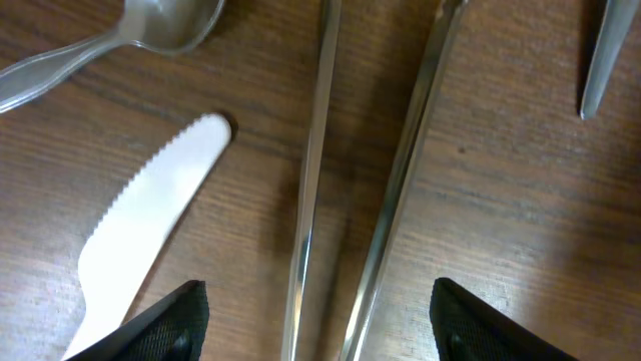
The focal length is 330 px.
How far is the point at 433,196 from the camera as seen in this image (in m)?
0.112

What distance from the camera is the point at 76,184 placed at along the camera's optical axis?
0.354ft

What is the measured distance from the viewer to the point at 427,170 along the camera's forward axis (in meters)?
0.110

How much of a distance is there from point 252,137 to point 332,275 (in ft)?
0.183

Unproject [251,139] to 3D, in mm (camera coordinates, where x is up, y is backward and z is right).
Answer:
(14, -106, -23)

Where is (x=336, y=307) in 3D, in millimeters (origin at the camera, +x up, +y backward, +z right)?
(-46, -120, 5)

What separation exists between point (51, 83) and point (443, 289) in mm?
134

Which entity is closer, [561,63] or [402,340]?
[561,63]

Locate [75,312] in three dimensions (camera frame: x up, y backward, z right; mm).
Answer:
(-48, -118, -90)

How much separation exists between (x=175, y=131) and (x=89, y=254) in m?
0.053

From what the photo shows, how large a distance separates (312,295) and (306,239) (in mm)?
22

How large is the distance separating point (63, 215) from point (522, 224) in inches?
6.29

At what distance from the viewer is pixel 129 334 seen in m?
0.063

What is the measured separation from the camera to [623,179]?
0.112 meters

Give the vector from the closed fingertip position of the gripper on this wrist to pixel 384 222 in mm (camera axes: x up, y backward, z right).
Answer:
(20, -18, 23)

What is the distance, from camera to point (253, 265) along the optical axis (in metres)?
0.116

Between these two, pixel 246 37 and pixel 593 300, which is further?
pixel 593 300

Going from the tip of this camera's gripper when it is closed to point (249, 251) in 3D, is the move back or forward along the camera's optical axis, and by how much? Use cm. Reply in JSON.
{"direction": "forward", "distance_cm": 1.9}

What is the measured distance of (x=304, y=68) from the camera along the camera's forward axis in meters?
0.102

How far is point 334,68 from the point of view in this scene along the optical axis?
102mm

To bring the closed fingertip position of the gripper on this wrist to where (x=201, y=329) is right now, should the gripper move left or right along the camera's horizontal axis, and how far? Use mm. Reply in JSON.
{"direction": "left", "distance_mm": 35}

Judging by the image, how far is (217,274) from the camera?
4.57 inches

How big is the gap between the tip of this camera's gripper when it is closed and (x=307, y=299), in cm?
2.6

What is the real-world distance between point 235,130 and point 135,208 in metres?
0.043
